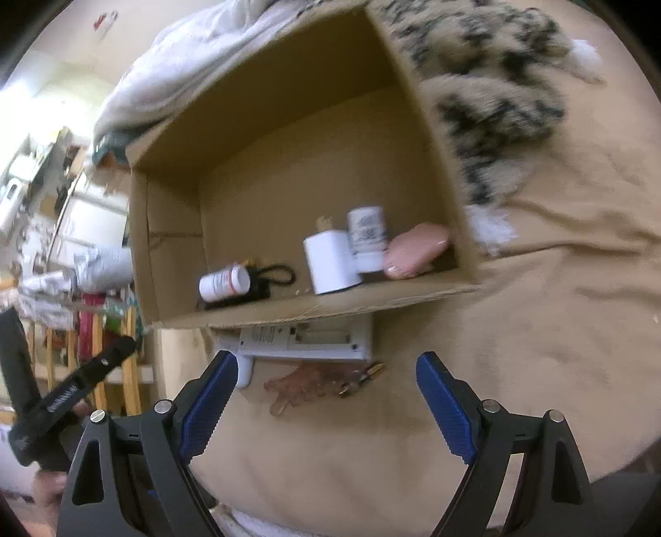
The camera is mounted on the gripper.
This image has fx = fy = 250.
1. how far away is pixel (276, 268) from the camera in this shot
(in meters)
0.247 meters
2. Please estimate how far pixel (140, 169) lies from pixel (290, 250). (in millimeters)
209 millimeters
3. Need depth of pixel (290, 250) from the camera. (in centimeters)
23.9 centimeters
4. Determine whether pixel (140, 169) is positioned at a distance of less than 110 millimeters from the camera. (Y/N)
N
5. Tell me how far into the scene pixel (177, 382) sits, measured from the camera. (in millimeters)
304 millimeters
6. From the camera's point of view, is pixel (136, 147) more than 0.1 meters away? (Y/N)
Y
